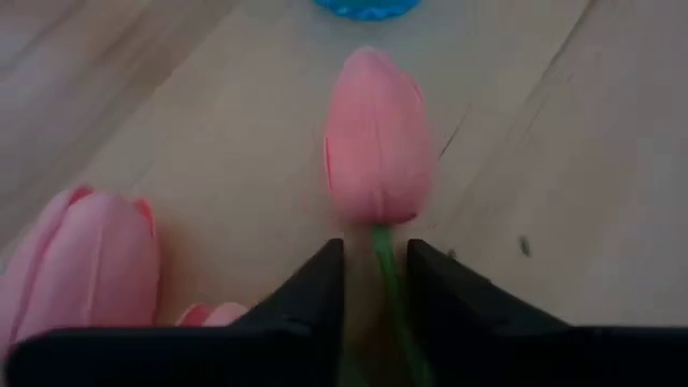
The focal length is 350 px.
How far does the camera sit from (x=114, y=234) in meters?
0.088

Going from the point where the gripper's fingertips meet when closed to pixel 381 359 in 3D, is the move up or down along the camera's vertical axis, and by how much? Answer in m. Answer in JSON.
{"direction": "down", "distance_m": 0.027}

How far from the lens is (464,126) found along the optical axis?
0.119m

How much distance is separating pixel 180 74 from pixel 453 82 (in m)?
0.097

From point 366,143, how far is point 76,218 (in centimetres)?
7.5

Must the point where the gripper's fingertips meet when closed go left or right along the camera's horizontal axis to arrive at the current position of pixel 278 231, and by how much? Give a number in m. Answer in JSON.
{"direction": "left", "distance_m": 0.031}

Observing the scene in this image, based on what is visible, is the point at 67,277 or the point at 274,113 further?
the point at 274,113

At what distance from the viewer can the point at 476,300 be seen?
6.7cm

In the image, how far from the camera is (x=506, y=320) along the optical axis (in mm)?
59

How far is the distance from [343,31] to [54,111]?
0.105 meters

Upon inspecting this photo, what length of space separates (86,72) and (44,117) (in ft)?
0.068

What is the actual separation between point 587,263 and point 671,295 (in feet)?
0.086

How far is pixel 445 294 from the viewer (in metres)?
0.074

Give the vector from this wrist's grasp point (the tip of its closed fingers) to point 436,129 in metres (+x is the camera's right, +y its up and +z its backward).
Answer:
(0.021, 0.042, -0.009)

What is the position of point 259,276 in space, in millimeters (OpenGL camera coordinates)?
(-27, -24, -106)

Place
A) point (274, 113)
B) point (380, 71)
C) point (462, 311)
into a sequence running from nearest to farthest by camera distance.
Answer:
point (462, 311) < point (380, 71) < point (274, 113)

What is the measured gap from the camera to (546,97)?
0.122 meters

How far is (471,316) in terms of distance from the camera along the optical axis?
6.3 cm

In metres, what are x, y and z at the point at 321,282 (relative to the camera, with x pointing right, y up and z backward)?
(-0.005, -0.018, -0.075)

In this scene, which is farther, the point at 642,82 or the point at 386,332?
the point at 642,82

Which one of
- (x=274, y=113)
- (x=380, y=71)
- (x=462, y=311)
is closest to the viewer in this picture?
(x=462, y=311)

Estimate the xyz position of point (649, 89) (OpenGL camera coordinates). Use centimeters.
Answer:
(10.8, 3.8, -12.3)

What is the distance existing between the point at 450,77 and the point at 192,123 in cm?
9.1

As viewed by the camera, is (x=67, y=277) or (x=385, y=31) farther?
(x=385, y=31)

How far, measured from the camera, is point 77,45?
0.408 feet

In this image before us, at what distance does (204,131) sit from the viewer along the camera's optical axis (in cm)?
11.7

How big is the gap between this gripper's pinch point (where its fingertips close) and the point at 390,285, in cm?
1.1
